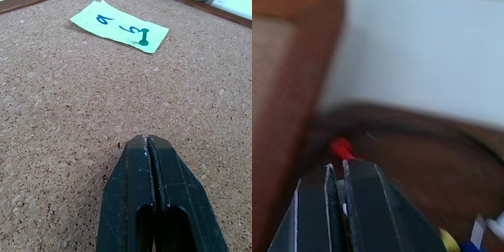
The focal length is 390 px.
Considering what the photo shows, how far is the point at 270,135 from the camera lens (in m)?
0.140

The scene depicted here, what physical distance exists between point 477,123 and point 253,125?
0.090m

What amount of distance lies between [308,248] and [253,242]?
0.062 m

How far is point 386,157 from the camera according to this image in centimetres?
15.4

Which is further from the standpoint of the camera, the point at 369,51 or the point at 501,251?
the point at 369,51

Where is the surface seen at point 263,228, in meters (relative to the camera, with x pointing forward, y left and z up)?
(0.122, 0.037, -0.033)

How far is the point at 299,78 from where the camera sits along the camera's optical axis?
15.4cm

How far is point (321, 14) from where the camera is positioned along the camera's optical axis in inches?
6.86

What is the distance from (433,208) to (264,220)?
0.062m

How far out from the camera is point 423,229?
2.75 inches

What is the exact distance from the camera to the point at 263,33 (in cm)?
17.1

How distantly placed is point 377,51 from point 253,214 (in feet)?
0.302

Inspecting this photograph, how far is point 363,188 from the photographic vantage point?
0.077 meters

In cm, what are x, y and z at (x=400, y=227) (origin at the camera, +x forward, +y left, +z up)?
(6.9, -0.4, -1.8)

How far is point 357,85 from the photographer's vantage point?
0.167 meters

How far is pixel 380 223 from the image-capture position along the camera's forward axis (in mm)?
69

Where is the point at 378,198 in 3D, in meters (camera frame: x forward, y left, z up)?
(0.075, 0.000, -0.014)
